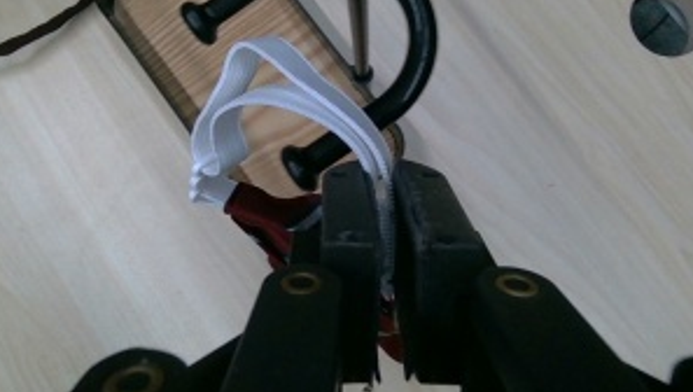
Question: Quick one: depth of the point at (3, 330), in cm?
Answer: 31 cm

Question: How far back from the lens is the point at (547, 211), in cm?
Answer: 32 cm

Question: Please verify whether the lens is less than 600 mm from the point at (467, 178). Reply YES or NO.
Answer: YES

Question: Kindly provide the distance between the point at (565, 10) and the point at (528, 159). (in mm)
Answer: 100 mm

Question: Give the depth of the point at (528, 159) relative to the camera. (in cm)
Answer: 32 cm

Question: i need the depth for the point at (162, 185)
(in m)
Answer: 0.31 m

